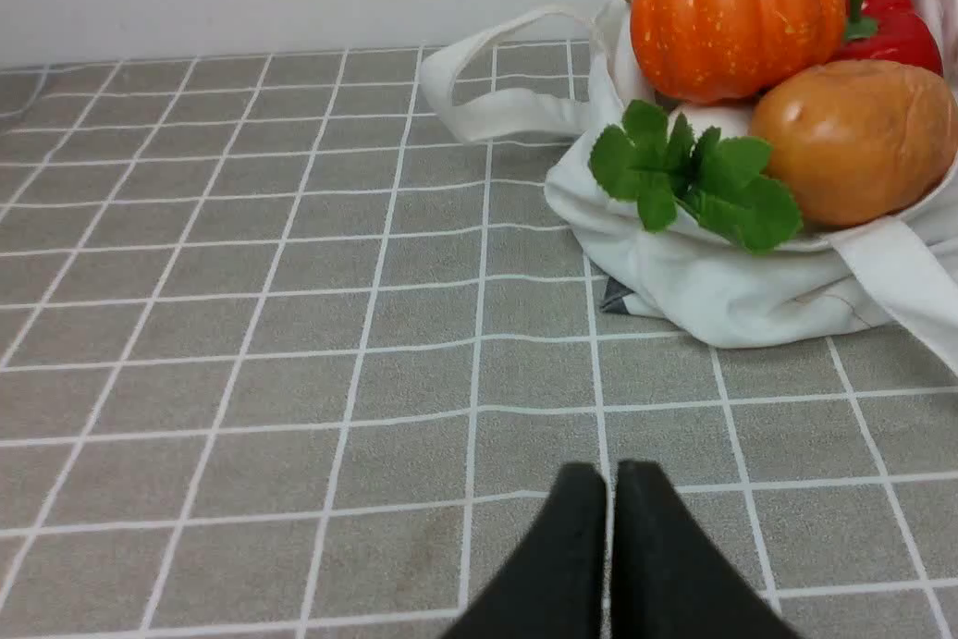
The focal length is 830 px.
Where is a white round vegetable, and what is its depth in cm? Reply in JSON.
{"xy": [730, 117], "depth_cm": 32.7}
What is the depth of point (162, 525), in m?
0.278
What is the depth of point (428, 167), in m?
0.440
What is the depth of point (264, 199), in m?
0.422
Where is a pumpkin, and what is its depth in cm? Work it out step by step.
Location: (730, 30)
Edges: (631, 38), (841, 38)
Size in pixels = 841 - 631 = 210 px
Real size: about 8.1 cm
Depth = focal length * real size / size in pixels = 830 * 8.1 / 210 = 32.0 cm
